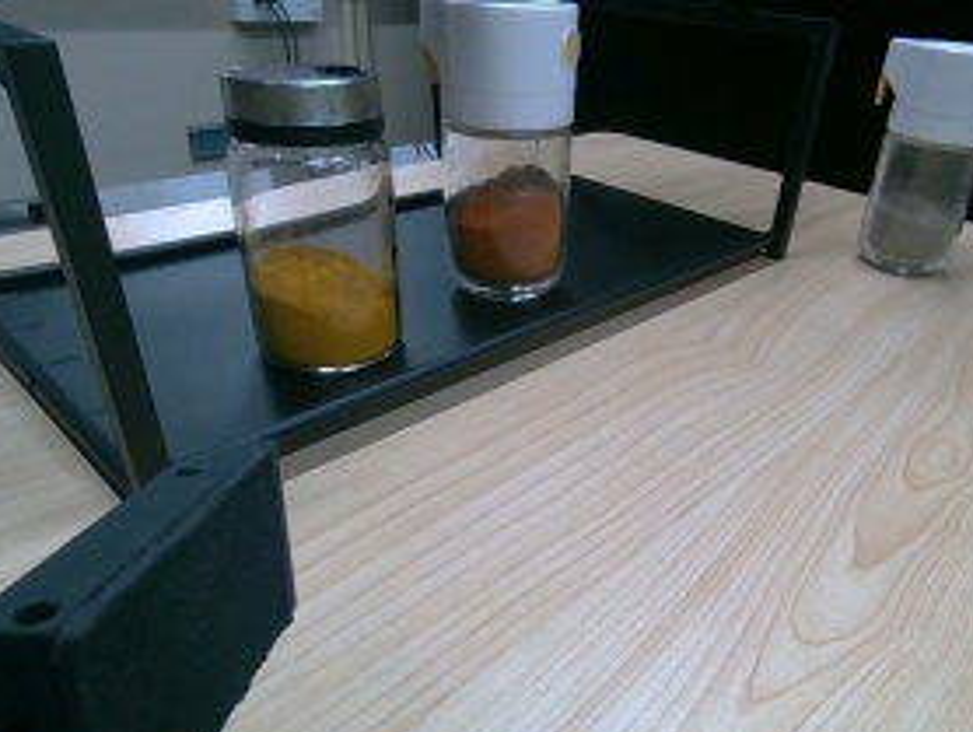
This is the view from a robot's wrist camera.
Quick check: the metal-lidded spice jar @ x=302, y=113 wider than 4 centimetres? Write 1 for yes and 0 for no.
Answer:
1
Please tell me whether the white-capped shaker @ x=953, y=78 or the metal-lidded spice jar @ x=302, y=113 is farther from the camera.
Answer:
the white-capped shaker
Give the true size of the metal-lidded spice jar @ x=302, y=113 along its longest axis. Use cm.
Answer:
11.7 centimetres
